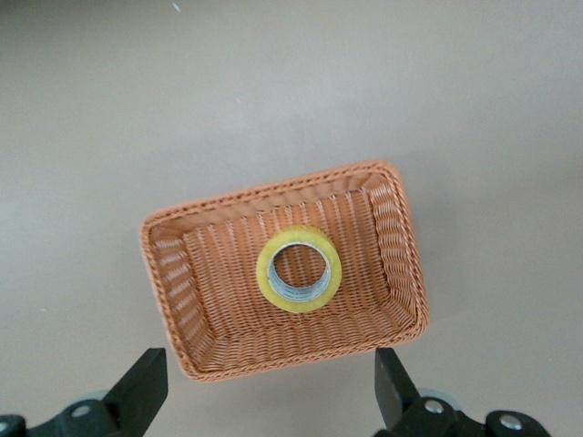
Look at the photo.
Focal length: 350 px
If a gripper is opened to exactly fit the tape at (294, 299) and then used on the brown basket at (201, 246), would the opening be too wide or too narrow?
too narrow
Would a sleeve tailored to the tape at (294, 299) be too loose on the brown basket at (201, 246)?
no
